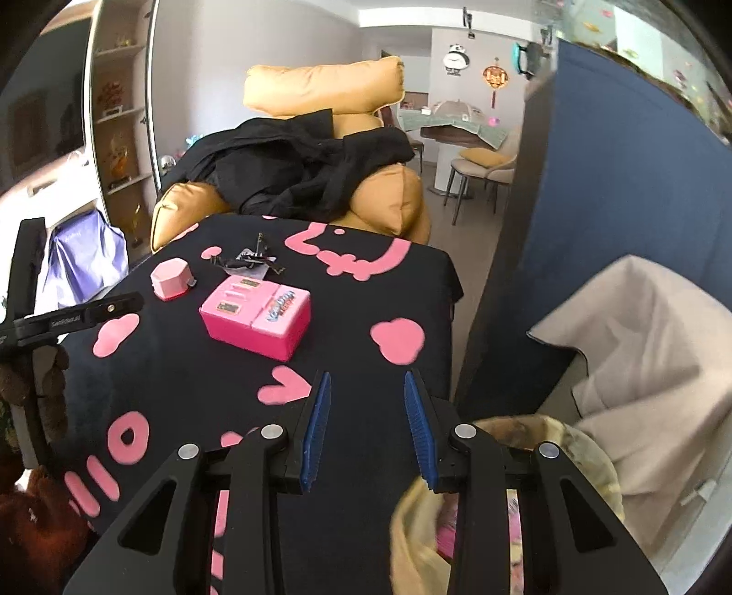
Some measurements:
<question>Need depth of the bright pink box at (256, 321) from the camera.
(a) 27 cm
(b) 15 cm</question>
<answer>a</answer>
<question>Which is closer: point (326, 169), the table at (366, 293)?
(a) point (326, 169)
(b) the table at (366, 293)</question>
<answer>b</answer>
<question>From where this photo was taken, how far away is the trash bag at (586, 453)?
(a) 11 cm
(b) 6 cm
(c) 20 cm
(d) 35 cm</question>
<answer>c</answer>
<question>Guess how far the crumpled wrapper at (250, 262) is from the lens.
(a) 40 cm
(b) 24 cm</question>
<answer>a</answer>
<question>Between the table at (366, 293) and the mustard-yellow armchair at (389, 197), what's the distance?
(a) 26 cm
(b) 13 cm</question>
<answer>a</answer>
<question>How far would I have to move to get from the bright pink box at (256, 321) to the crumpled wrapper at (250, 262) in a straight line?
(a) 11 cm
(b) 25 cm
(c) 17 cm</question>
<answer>c</answer>
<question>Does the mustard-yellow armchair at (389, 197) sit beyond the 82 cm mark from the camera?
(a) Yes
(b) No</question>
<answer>b</answer>
